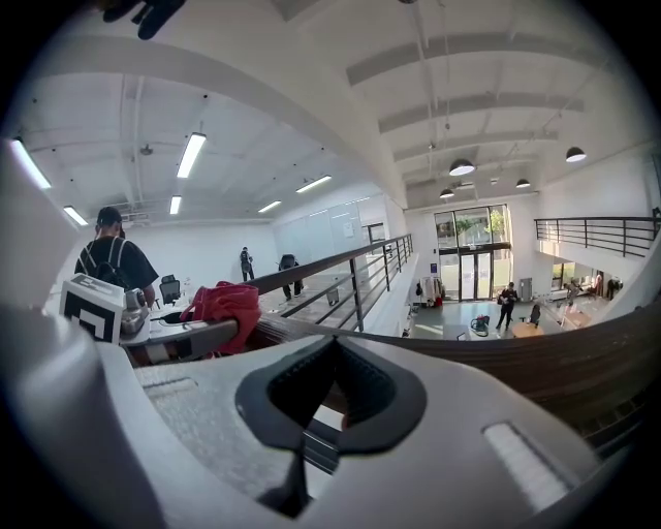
Taking depth into account, what's the distance between the cloth @ (x=221, y=308) and the surface at (x=275, y=141)? In m, please. Return JSON.
=> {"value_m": 4.08}
Depth to the cloth @ (x=221, y=308), please. In m, please. Return JSON.
=> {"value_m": 0.15}
how far away is the surface at (x=411, y=186) from the camera in this shot
In m, please. Return JSON.
=> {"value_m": 6.09}
Please tell me the depth of the surface at (x=196, y=201) as seen from the camera. In m, please. Return JSON.
=> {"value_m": 4.04}
